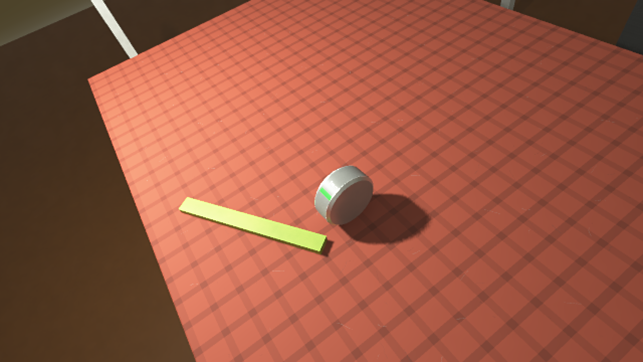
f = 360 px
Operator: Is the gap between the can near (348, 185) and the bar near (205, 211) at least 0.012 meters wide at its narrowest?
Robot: yep
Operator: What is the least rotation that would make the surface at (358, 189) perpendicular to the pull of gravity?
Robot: 90 deg
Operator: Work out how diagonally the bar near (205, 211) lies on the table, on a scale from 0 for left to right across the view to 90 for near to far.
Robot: 23 deg
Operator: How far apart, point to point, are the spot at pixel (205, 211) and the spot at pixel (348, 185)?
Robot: 0.253 meters
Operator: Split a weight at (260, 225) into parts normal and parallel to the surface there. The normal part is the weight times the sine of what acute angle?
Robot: 90 deg
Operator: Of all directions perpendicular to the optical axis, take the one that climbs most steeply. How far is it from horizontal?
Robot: 40 deg
